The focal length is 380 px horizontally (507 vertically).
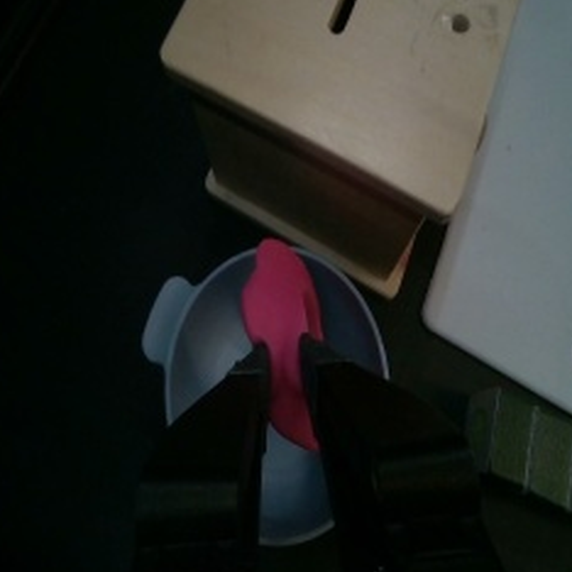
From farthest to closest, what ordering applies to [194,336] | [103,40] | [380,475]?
1. [103,40]
2. [194,336]
3. [380,475]

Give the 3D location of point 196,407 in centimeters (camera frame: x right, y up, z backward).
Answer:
(-2.2, -2.3, -9.4)

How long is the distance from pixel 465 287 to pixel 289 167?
0.497 feet

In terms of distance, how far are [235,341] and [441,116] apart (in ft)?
0.543

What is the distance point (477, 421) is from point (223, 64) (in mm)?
219

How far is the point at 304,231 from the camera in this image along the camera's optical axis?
0.283 metres

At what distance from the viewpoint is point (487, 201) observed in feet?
0.972

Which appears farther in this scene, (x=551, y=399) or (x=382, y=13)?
(x=551, y=399)

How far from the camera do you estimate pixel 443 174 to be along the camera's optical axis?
6.96 inches

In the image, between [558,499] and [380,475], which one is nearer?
[380,475]

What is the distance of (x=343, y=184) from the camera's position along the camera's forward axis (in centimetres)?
20.7

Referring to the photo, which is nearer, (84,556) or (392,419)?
(392,419)

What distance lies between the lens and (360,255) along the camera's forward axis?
0.873 ft

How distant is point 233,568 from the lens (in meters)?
0.067

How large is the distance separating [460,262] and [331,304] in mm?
107

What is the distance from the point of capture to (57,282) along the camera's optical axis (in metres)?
0.291

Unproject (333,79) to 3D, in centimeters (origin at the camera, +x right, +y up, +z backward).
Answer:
(2.4, 7.6, -19.0)

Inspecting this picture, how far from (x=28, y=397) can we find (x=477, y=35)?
334mm

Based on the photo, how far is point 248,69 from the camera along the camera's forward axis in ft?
0.631

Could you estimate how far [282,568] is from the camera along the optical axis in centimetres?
24.4

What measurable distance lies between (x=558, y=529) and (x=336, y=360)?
9.00 inches

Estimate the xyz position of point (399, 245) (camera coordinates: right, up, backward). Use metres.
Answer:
(0.067, 0.018, -0.226)

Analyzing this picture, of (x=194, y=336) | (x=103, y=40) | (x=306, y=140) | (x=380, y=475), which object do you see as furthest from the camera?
(x=103, y=40)
